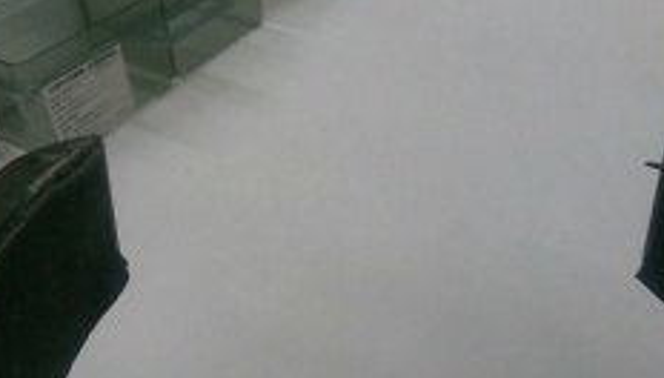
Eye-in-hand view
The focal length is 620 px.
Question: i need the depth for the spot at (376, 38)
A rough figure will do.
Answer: 28 centimeters

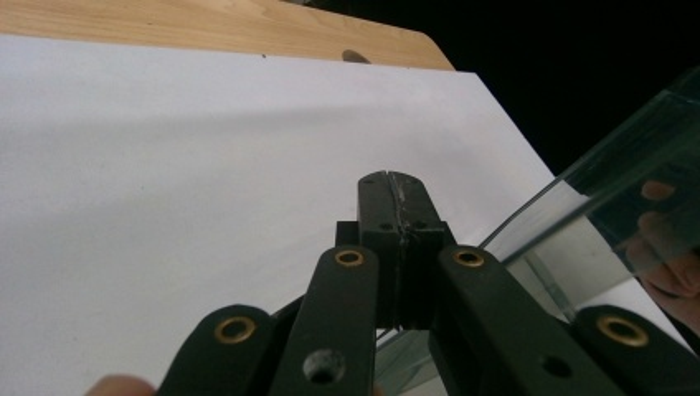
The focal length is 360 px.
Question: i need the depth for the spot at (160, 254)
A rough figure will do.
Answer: 14 centimeters

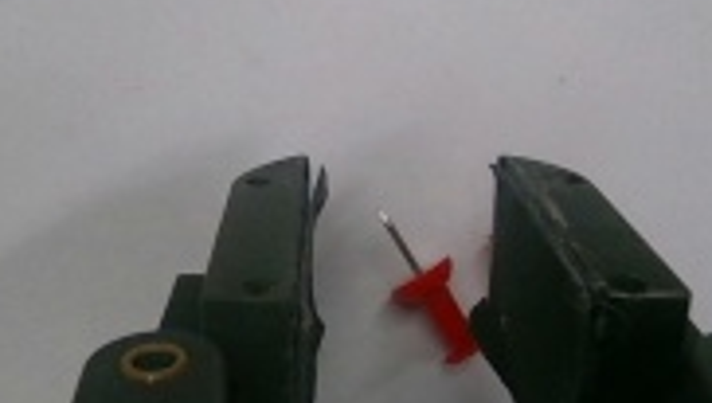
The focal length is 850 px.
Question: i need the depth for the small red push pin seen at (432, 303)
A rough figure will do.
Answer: 12 centimeters

